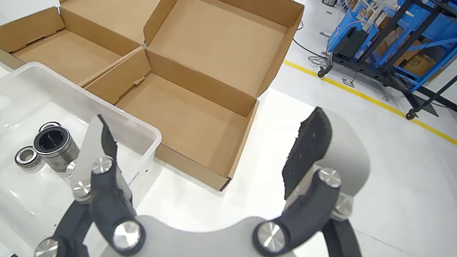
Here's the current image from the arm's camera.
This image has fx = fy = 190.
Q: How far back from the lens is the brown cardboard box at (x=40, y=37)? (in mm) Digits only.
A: 514
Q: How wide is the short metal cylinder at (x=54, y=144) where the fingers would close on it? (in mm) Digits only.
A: 67
